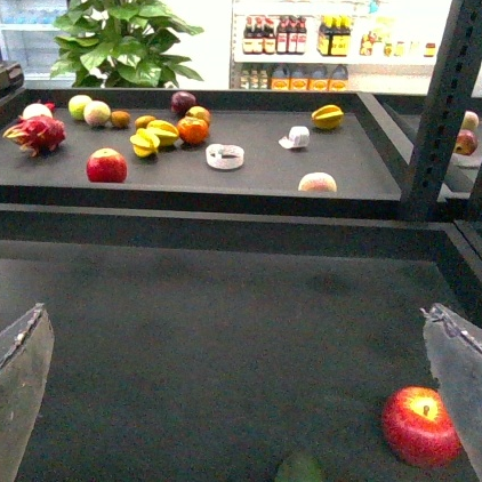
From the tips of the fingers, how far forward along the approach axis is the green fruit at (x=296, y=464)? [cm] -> Still 19.1 centimeters.
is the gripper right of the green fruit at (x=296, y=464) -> no
